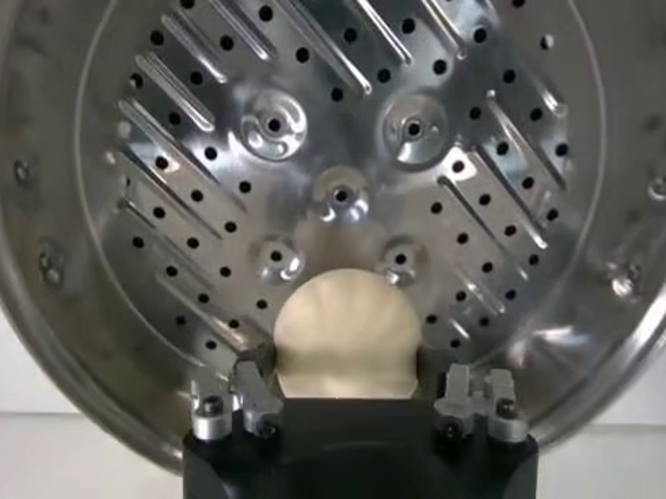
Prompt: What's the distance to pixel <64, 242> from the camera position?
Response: Somewhere near 0.221 m.

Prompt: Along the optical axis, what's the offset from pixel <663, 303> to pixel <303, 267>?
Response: About 0.065 m further away.

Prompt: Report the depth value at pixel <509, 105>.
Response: It's roughly 0.228 m from the lens.

